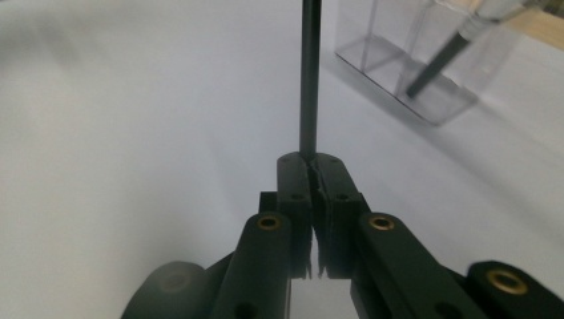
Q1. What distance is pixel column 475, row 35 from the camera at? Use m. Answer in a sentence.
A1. The distance between the lens and pixel column 475, row 35 is 0.165 m.

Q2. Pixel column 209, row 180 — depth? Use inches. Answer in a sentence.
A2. The z-distance from the camera to pixel column 209, row 180 is 8.2 in.

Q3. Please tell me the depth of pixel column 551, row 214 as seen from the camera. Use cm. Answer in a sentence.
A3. In this image, the depth of pixel column 551, row 214 is roughly 17.8 cm.

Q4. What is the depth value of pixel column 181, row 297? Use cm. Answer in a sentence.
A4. The z-distance from the camera to pixel column 181, row 297 is 5.1 cm.

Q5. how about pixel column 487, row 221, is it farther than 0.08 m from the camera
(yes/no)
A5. Yes.

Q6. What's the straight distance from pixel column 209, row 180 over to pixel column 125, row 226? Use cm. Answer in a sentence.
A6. The real-world distance between pixel column 209, row 180 and pixel column 125, row 226 is approximately 6.2 cm.

